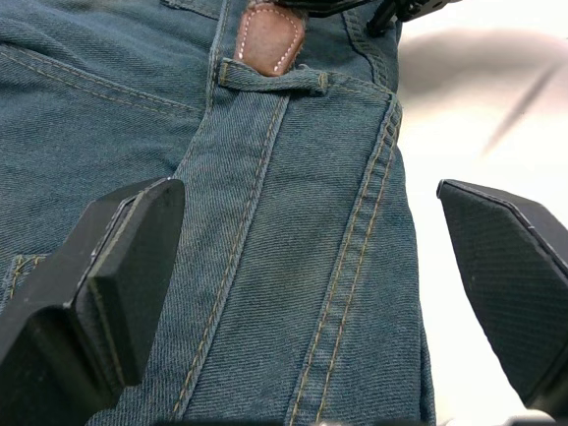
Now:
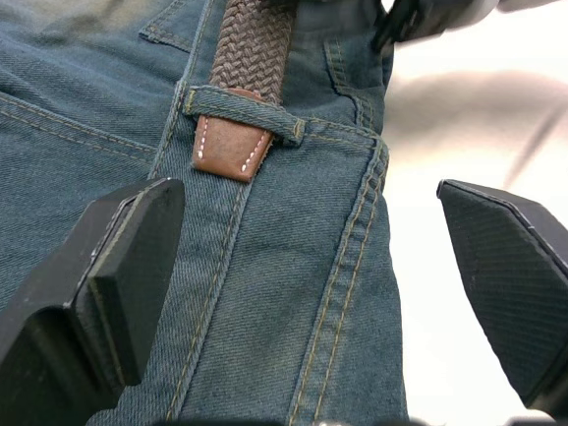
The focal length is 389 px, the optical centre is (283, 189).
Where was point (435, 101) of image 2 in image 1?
[442, 59]
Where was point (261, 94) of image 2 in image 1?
moved
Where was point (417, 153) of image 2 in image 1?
[427, 106]
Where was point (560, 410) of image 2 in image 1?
on the gripper
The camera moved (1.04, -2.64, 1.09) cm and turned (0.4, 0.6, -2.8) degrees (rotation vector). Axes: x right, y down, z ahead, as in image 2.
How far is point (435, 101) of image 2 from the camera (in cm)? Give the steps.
In image 1: (442, 59)
Lens distortion: small
With the camera's turn undone = (442, 59) rotated by (-0.4, -0.6, 2.8) degrees = (443, 70)
Shift in y = 70 − 101 = -31 px
Pixels from centre = 70 − 189 = -119 px
Depth = (focal length × move down − pixels from centre × move ahead) ÷ shift = (389 × (-2.64) − (-119) × 1.09) ÷ (-31) = (-1026.96 − (-129.71)) ÷ (-31) = -897.25 ÷ (-31) = 28.9 cm
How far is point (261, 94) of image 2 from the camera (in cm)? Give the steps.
In image 1: it moved, so can't triangulate
Estimated depth ≈ 17.8 cm
